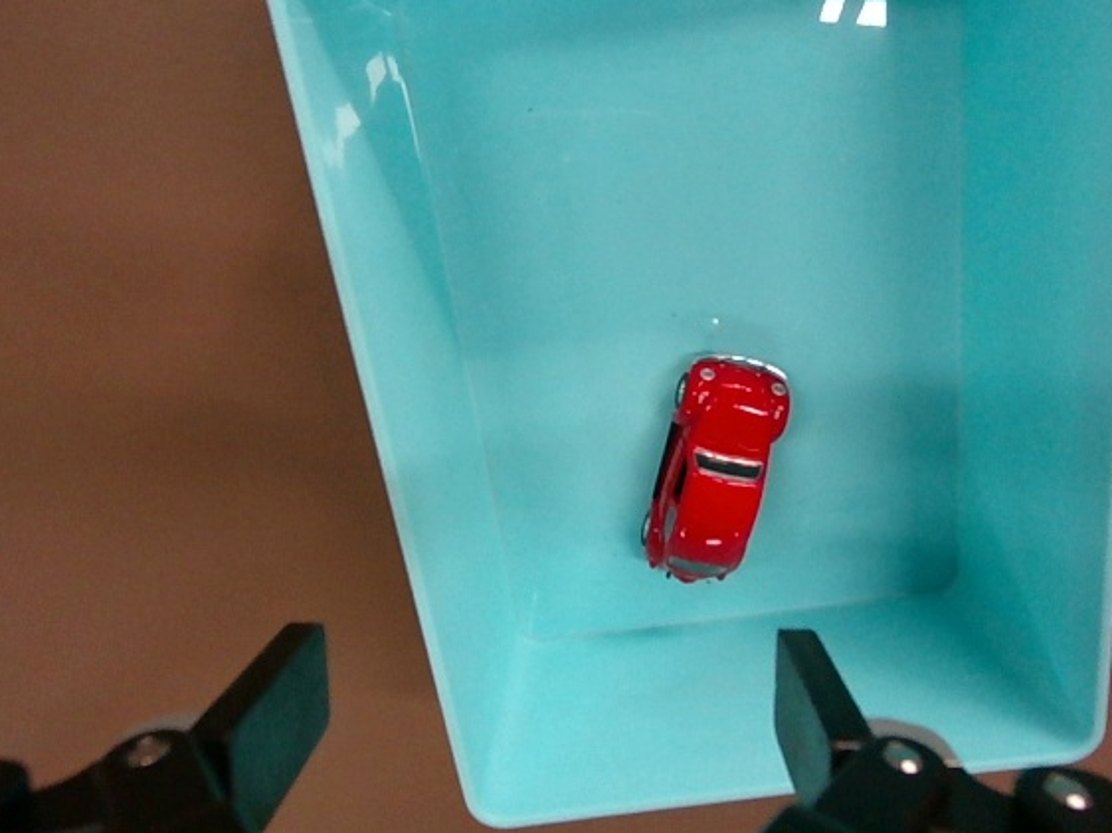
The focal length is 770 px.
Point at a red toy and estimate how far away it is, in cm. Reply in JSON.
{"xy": [733, 404], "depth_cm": 32.2}
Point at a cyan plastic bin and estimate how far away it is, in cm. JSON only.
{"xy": [826, 135], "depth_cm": 31.2}
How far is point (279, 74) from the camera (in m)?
0.302
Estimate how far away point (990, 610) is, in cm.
34.5
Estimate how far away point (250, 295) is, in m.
0.330
